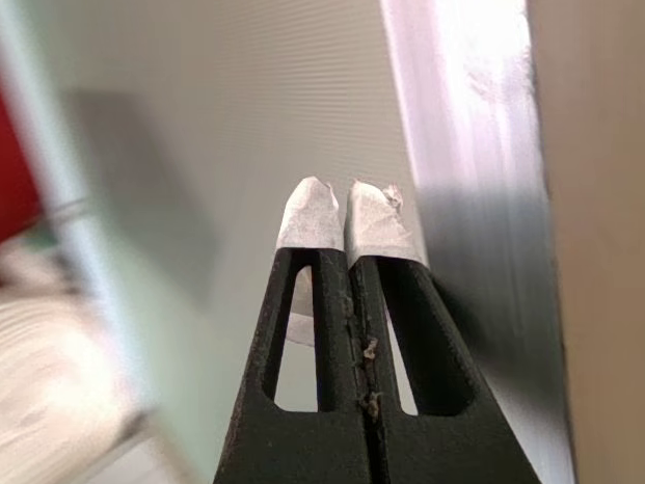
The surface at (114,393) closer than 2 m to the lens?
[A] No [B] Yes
B

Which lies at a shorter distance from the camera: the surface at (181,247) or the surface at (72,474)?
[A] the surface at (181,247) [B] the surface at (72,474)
A

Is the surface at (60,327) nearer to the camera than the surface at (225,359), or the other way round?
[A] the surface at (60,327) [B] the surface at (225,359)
B

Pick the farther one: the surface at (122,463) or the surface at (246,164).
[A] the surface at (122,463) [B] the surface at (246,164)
A

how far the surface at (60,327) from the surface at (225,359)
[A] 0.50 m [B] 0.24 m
B

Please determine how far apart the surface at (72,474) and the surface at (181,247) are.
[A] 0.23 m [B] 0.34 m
B

